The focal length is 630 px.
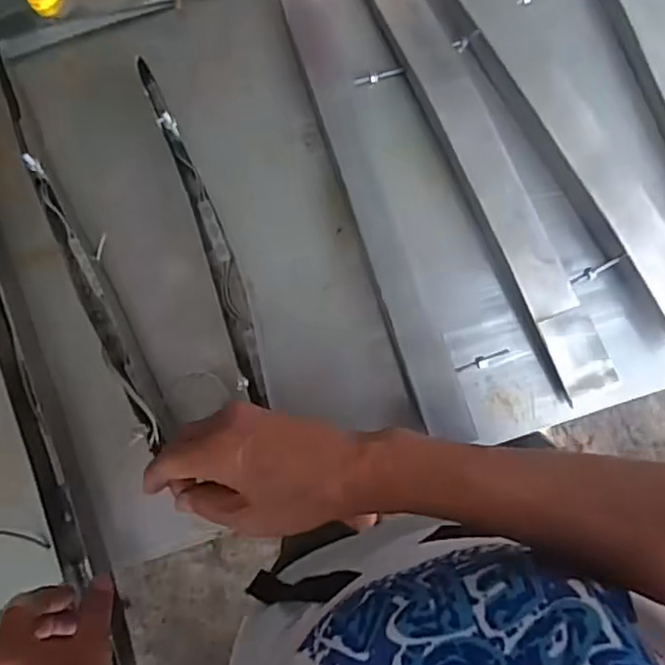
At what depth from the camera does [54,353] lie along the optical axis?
557mm

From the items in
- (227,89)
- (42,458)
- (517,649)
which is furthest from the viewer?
(227,89)

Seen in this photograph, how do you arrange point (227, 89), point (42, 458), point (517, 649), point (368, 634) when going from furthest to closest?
point (227, 89), point (42, 458), point (368, 634), point (517, 649)

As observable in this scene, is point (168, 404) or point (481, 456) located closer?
point (481, 456)

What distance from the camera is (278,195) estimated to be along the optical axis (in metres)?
0.586

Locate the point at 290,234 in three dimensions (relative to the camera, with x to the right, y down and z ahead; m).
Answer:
(-0.040, -0.092, 0.580)

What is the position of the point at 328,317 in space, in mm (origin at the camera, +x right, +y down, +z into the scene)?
(-5, -15, 562)

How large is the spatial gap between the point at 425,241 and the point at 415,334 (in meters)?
0.093

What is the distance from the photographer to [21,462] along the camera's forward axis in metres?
0.510

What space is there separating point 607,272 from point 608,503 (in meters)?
0.301

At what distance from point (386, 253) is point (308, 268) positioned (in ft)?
0.254

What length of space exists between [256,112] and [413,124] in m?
0.146

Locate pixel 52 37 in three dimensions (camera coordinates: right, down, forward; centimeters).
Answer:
(-25.6, -27.0, 53.9)

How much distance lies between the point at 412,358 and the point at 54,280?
1.109ft

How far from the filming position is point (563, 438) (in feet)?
4.364

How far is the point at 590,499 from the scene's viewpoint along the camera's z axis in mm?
315

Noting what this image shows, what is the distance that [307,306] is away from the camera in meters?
0.566

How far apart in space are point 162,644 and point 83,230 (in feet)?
3.459

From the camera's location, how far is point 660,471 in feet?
1.016

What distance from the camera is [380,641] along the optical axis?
335 mm

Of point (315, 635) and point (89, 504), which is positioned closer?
point (315, 635)

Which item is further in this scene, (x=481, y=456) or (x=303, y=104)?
(x=303, y=104)

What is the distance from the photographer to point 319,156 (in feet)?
1.885
